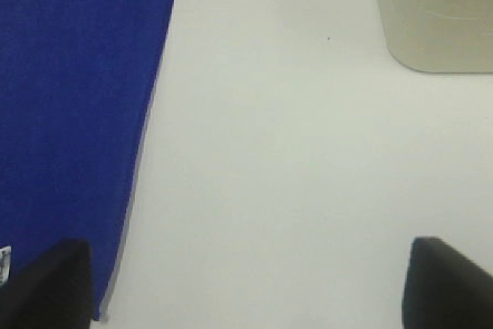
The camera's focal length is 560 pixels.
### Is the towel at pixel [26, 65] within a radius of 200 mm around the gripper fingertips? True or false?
False.

